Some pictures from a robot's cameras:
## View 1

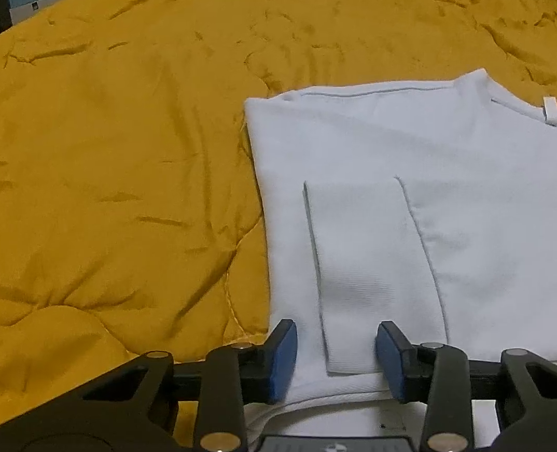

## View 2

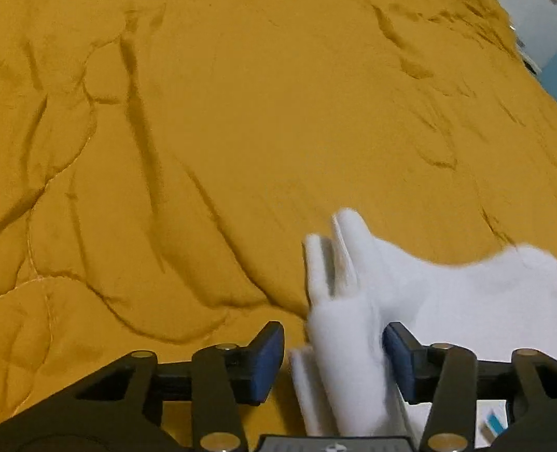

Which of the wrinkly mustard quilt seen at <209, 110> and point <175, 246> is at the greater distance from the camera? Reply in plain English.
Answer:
When the wrinkly mustard quilt seen at <209, 110> and point <175, 246> are compared by camera distance, the farther is the wrinkly mustard quilt seen at <209, 110>.
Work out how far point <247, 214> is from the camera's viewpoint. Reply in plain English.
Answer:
Looking through the camera, point <247, 214> is about 190 millimetres away.
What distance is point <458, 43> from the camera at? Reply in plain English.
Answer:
Looking through the camera, point <458, 43> is about 618 millimetres away.
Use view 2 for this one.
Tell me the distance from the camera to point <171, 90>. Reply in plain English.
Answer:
The camera is separated from point <171, 90> by 219 millimetres.
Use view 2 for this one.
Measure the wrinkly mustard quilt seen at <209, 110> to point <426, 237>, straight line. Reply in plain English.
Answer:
In the real scene, the wrinkly mustard quilt seen at <209, 110> and point <426, 237> are separated by 163 millimetres, point to point.
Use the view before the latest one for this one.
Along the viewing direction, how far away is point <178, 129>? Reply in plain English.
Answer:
The image puts point <178, 129> at a depth of 250 millimetres.
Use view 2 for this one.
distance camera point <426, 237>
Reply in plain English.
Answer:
The distance between the lens and point <426, 237> is 244 millimetres.
